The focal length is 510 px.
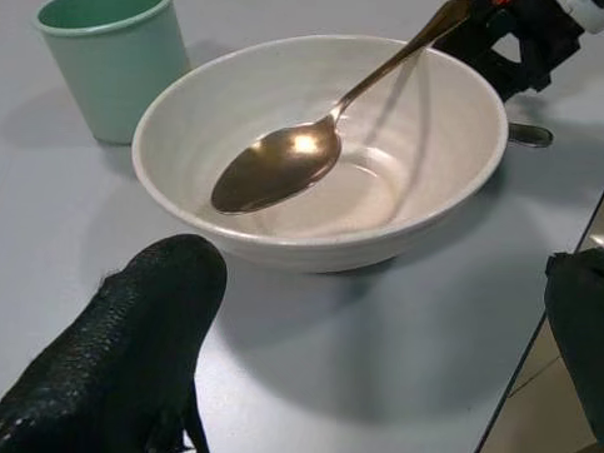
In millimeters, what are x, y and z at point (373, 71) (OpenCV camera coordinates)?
(38, -81, 266)

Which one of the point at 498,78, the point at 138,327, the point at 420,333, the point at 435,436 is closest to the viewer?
the point at 138,327

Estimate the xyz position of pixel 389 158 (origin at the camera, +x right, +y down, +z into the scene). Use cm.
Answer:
(4.8, -3.7, 27.5)

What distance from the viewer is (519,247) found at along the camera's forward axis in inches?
10.09

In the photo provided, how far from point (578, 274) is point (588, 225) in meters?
0.209

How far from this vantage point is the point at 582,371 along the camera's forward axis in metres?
0.082

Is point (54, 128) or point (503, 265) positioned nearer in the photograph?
point (503, 265)

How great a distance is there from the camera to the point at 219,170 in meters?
0.263

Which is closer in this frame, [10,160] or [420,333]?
[420,333]

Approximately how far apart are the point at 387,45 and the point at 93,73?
16.1 centimetres

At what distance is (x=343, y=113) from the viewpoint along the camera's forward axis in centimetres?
28.1

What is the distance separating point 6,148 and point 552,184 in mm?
348

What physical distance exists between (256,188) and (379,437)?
131 mm

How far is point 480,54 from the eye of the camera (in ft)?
0.868

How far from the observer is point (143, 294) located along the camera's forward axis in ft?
0.244

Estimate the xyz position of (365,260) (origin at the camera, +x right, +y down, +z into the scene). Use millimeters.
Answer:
(25, 14, 199)

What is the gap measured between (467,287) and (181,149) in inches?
6.00

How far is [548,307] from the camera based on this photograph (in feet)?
0.314

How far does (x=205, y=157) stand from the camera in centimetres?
25.8

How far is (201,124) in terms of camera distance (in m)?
0.259

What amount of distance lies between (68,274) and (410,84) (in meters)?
0.202

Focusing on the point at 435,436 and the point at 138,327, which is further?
the point at 435,436

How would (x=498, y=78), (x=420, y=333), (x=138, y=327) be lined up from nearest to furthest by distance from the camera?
(x=138, y=327), (x=420, y=333), (x=498, y=78)
